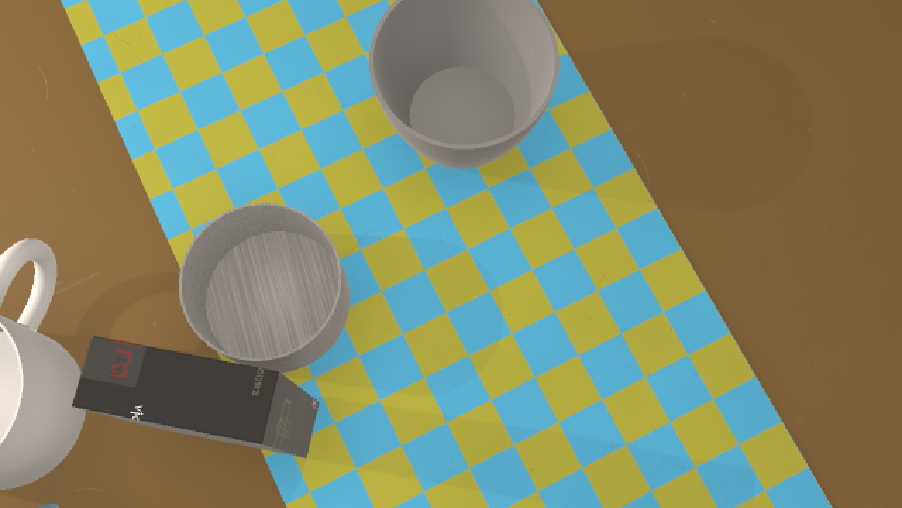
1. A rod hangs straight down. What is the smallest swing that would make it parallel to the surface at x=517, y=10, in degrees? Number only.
6
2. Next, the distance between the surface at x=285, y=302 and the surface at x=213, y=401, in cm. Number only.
13
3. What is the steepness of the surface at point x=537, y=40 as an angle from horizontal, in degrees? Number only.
82
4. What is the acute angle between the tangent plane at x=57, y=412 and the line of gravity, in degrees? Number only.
1
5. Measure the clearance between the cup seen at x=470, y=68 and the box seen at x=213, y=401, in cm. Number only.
12
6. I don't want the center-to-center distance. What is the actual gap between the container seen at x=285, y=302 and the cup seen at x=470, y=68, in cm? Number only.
6
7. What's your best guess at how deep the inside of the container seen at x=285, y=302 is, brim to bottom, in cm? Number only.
4
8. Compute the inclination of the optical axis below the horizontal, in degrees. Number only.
75
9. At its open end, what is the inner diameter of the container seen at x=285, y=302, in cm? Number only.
7
